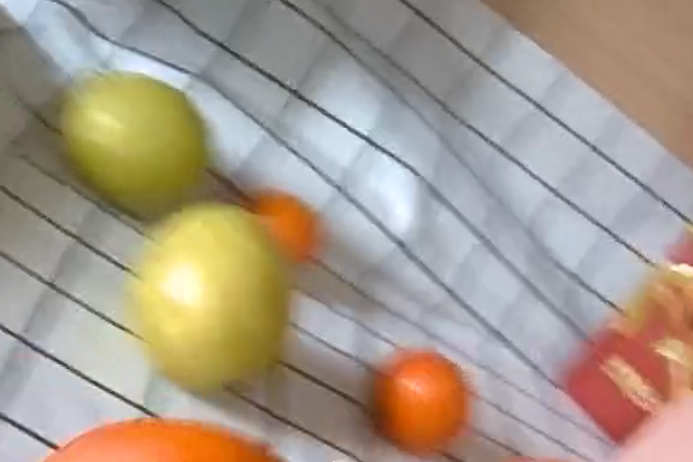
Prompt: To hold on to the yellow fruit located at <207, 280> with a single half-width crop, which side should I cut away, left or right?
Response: Right.

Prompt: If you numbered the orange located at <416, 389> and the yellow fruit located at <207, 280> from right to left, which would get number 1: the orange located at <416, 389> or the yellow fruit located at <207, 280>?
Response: The orange.

